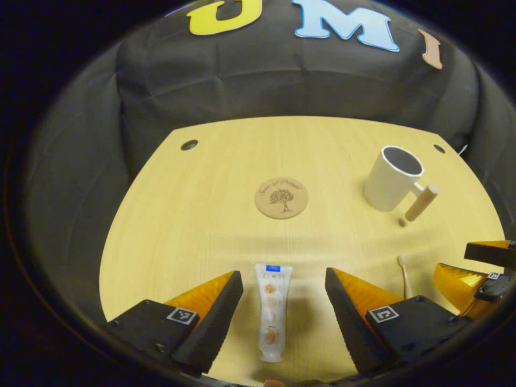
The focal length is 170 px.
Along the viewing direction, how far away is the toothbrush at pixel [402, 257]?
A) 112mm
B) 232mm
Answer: B)
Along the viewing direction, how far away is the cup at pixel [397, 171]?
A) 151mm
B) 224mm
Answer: B)
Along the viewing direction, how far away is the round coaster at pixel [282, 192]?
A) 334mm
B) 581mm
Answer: A)
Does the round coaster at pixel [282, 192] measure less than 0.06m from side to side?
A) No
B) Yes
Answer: A)
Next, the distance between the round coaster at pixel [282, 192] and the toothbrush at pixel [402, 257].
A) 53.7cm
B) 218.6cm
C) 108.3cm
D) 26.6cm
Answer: D)
